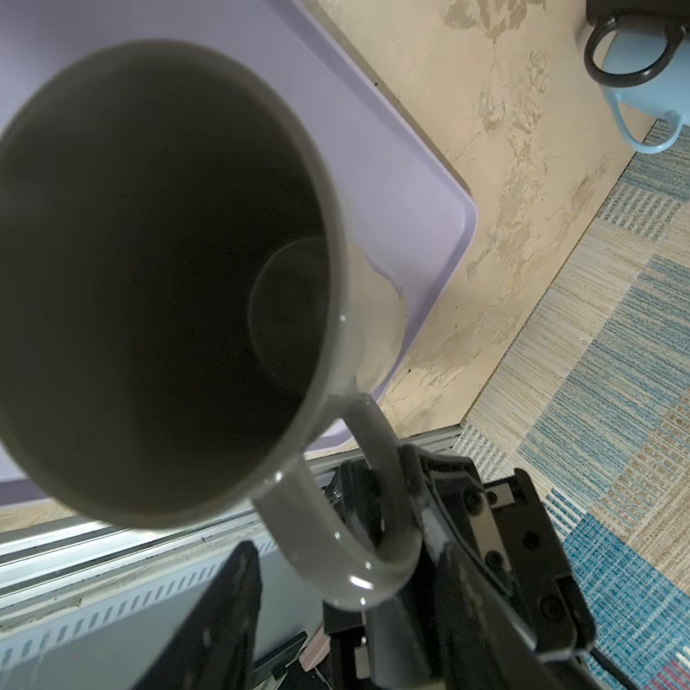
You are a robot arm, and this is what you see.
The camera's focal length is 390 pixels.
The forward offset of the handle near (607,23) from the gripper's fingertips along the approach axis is 35 cm.
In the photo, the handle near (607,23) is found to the right of the gripper.
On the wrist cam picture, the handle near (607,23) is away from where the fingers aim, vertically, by 16 cm up.
